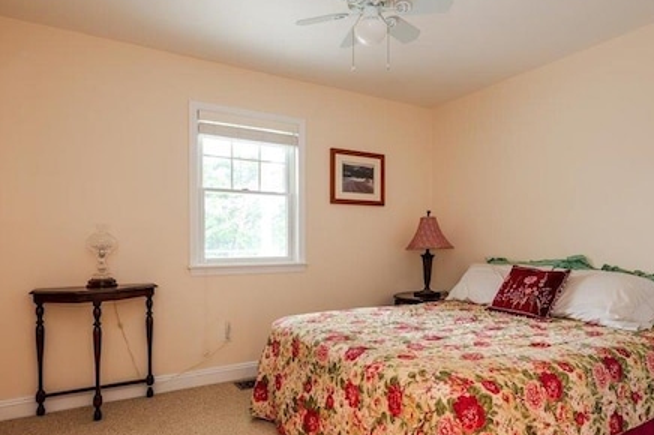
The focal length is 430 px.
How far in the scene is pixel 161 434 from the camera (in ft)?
7.89

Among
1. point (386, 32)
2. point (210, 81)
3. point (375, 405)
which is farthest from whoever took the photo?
point (210, 81)

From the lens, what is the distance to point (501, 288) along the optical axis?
9.74 ft

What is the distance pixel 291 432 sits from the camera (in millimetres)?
2216

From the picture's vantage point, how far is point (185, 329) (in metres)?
3.23

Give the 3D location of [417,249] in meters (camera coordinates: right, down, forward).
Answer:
(0.87, 0.32, 4.11)

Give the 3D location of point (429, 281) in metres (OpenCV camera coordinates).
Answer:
(1.00, 0.63, 4.14)

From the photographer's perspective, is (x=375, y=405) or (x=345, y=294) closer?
(x=375, y=405)

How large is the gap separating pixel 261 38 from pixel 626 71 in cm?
247

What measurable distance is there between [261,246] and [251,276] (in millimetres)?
285

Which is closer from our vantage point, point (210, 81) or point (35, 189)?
point (35, 189)

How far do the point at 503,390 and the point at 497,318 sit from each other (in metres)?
1.23

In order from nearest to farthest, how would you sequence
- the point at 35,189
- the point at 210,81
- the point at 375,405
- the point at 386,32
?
the point at 375,405 < the point at 386,32 < the point at 35,189 < the point at 210,81

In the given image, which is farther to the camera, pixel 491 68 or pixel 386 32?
pixel 491 68

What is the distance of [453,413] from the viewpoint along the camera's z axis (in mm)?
1407

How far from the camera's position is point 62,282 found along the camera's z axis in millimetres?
2835

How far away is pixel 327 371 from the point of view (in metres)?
1.99

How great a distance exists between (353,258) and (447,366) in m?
2.44

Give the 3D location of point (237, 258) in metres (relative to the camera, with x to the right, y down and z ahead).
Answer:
(-0.74, 0.35, 3.52)

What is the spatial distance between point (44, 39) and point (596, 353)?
368 cm

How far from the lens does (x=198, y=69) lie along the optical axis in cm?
341

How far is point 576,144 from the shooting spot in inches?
128

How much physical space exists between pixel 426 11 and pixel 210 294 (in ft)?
8.01
